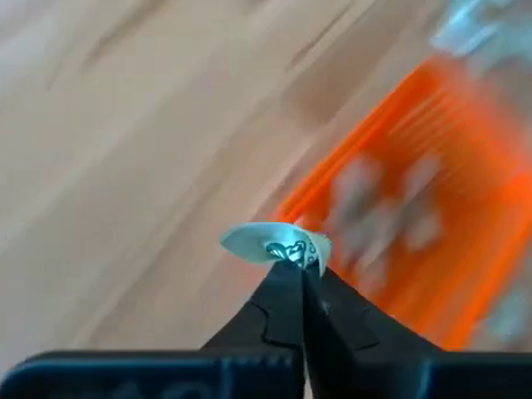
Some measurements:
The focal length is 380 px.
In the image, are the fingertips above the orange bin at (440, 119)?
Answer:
no
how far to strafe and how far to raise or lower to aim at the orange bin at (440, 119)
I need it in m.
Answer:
right 0.101 m, then up 0.029 m
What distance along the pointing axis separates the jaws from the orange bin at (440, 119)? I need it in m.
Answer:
0.152 m
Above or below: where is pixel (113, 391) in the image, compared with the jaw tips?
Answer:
below
